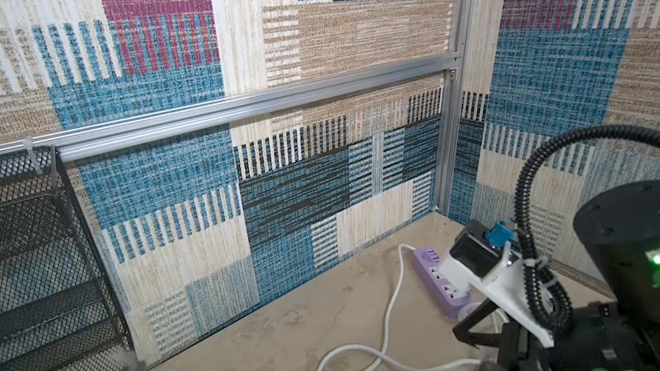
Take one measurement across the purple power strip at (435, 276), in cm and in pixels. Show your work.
Real size ≈ 15.3 cm
Edge pixels: (415, 250), (460, 309)
Apparent size = √((460 − 415)² + (309 − 250)²) = 74 px
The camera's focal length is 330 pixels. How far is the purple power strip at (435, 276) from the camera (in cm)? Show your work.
Distance = focal length × real size ÷ apparent size = 330 × 15.3 ÷ 74 = 68.2 cm
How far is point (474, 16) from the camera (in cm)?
73.2
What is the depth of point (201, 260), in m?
0.56
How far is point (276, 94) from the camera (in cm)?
51.9
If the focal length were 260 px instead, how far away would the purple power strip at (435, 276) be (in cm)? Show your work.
Distance = focal length × real size ÷ apparent size = 260 × 15.3 ÷ 74 = 53.8 cm
